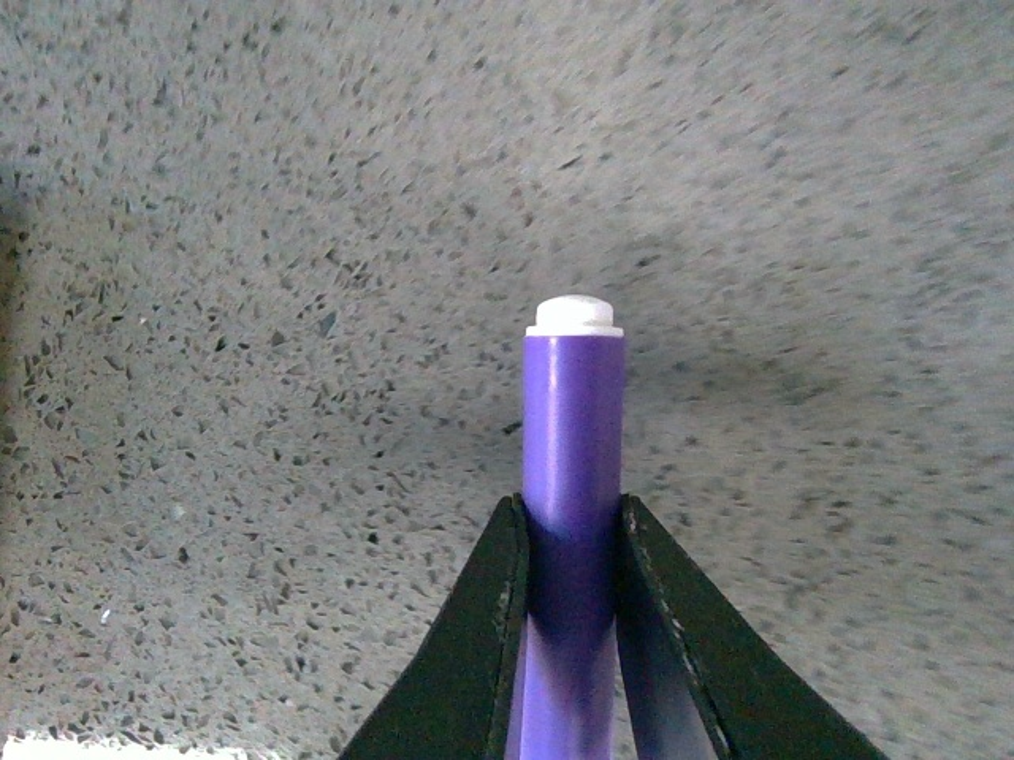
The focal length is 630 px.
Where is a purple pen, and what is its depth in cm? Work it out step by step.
Pixel: (575, 344)
Endpoints: (529, 527), (613, 529)
Apparent size = sqrt((613 - 529)^2 + (529 - 527)^2) = 84 px
Real size: about 1.2 cm
Depth = focal length * real size / apparent size = 630 * 1.2 / 84 = 9.0 cm
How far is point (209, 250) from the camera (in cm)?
12.2
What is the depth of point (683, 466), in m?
0.121
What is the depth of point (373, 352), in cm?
12.1
